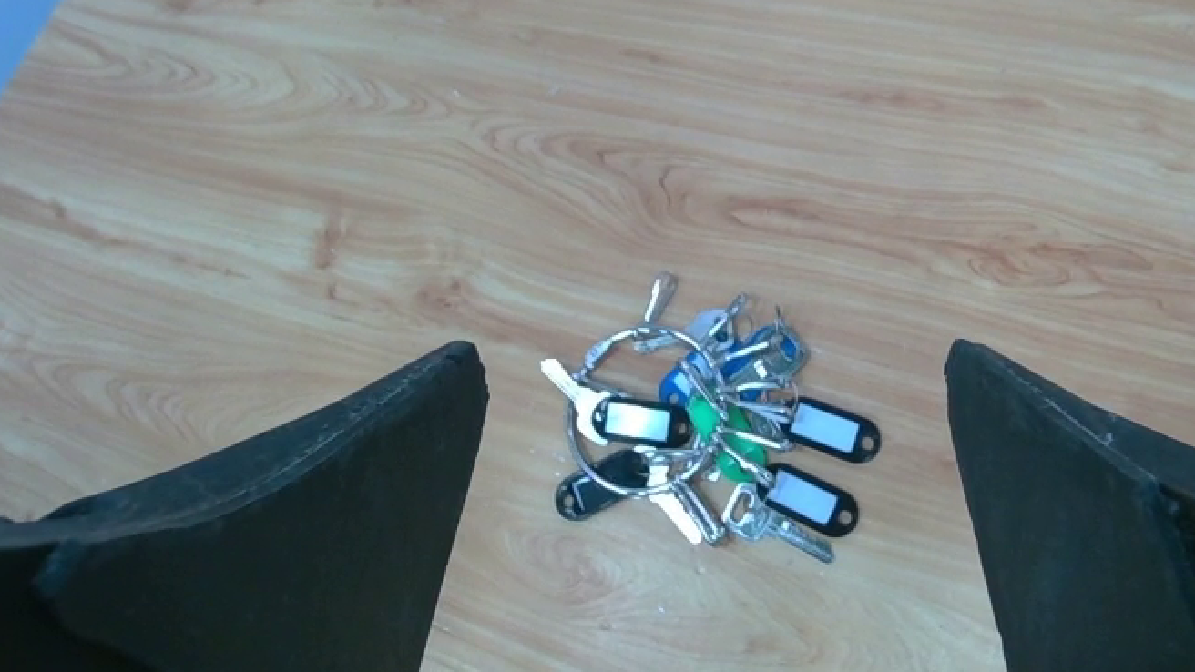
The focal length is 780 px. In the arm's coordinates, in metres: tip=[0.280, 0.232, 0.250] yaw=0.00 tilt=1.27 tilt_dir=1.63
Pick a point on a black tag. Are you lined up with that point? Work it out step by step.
Black tag: at (811, 499)
Spot straight below the gripper: (801, 492)
Gap right in the image ≈ 0.005 m
Gap up in the image ≈ -0.003 m
Image right, in the arm's axes = (cos(yaw), sin(yaw)) = (cos(0.00), sin(0.00)) = (1.000, 0.000)
Image up, in the arm's axes = (-sin(yaw), cos(yaw)) = (0.000, 1.000)
Move = gap right × image right + gap up × image up = 0.005 × (1.000, 0.000) + (-0.003) × (0.000, 1.000) = (0.005, -0.003) m
New position = tip + move = (0.280, 0.232) + (0.005, -0.003) = (0.285, 0.229) m
Distance to move = √(0.005² + (-0.003)²) = 0.006 m
Lined up (within 0.02 m)? 0.006 < 0.02, so yes
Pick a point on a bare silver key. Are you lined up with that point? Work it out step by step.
Bare silver key: at (753, 521)
Spot straight below the gripper: (801, 492)
Gap right in the image ≈ -0.023 m
Gap up in the image ≈ -0.012 m
Image right, in the arm's axes = (cos(yaw), sin(yaw)) = (cos(0.00), sin(0.00)) = (1.000, 0.000)
Image up, in the arm's axes = (-sin(yaw), cos(yaw)) = (0.000, 1.000)
Move = gap right × image right + gap up × image up = -0.023 × (1.000, 0.000) + (-0.012) × (0.000, 1.000) = (-0.023, -0.012) m
New position = tip + move = (0.280, 0.232) + (-0.023, -0.012) = (0.257, 0.220) m
Distance to move = √((-0.023)² + (-0.012)²) = 0.026 m
Lined up (within 0.02 m)? 0.026 ≥ 0.02, so no
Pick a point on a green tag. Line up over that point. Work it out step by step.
Green tag: at (704, 416)
Spot straight below the gripper: (801, 492)
Gap right in the image ≈ -0.044 m
Gap up in the image ≈ 0.036 m
Image right, in the arm's axes = (cos(yaw), sin(yaw)) = (cos(0.00), sin(0.00)) = (1.000, 0.000)
Image up, in the arm's axes = (-sin(yaw), cos(yaw)) = (0.000, 1.000)
Move = gap right × image right + gap up × image up = -0.044 × (1.000, 0.000) + 0.036 × (0.000, 1.000) = (-0.044, 0.036) m
New position = tip + move = (0.280, 0.232) + (-0.044, 0.036) = (0.236, 0.268) m
Distance to move = √((-0.044)² + 0.036²) = 0.057 m
Lined up to begin with (within 0.02 m)? 0.057 ≥ 0.02, so no
